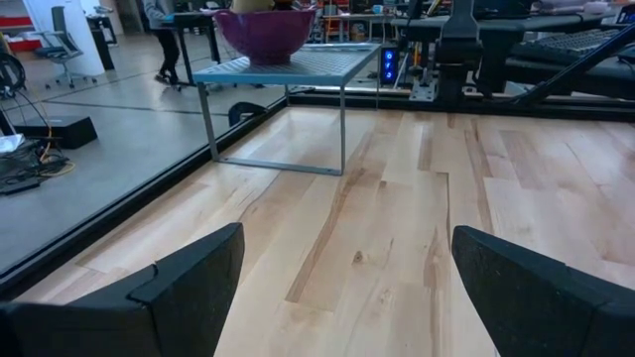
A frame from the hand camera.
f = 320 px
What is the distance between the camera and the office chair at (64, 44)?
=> about 3.30 m
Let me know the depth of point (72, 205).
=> about 1.73 m
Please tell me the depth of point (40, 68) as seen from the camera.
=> about 3.75 m
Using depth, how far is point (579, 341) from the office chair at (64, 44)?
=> about 4.46 m
